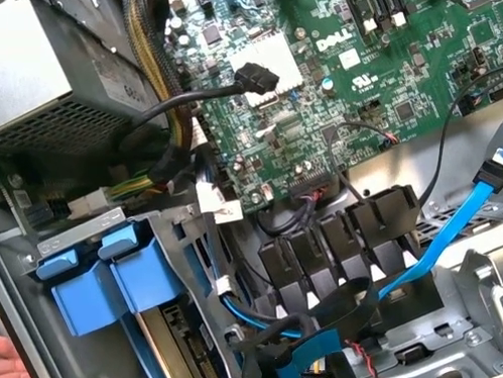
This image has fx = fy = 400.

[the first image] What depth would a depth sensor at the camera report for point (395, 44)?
About 30.2 cm from the camera.
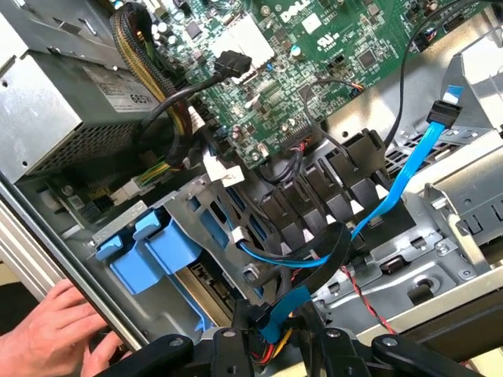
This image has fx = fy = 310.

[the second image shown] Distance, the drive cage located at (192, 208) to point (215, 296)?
I get 6.1 cm.
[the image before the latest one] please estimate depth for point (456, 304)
That's 22.5 cm.
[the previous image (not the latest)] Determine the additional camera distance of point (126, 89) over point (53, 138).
I'd say 3.4 cm.
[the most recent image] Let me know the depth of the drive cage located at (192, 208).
The depth is 21.3 cm.
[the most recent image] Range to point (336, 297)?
Roughly 23.1 cm from the viewpoint.
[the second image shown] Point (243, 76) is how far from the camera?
Its depth is about 28.2 cm.
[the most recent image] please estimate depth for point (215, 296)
Somewhere near 19.7 cm.
